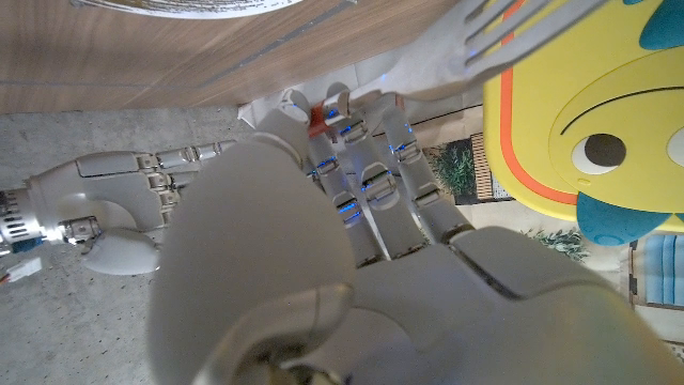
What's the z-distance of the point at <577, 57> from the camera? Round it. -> 10 in
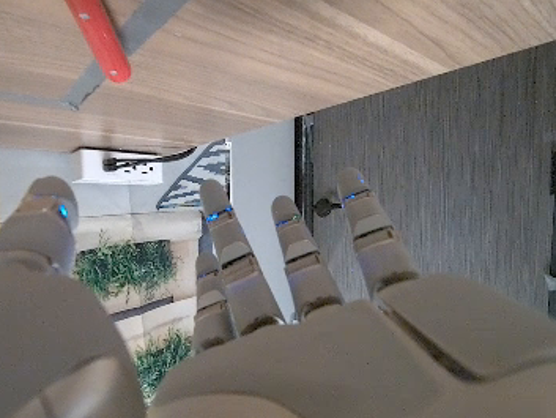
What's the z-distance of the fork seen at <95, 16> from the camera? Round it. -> 6 in
